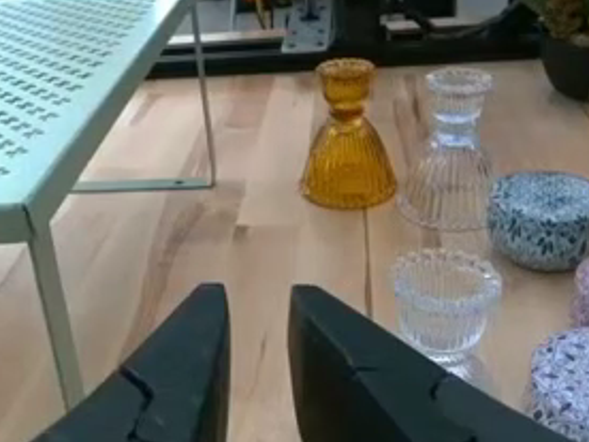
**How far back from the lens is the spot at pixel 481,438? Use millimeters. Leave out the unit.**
64

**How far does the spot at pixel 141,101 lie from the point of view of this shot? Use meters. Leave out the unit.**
0.553

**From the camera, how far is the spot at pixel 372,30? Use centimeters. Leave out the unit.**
64.2

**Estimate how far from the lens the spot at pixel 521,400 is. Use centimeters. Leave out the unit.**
29.0

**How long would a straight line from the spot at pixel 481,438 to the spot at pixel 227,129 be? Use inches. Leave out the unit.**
17.6

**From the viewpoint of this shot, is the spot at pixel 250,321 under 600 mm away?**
yes

